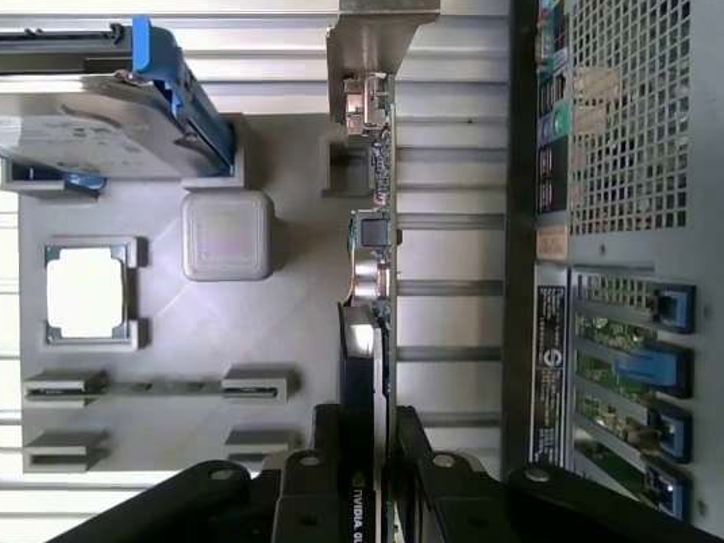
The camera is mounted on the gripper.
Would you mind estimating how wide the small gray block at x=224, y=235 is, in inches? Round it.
1
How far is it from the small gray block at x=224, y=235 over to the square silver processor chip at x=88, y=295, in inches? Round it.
6
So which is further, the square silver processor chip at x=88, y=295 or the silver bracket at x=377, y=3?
square silver processor chip
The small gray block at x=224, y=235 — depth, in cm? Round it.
17
